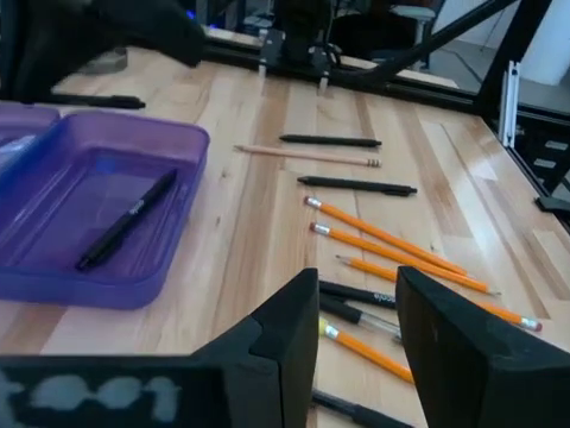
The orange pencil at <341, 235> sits 37.1 cm from the camera.
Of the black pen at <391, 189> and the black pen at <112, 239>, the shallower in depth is the black pen at <112, 239>.
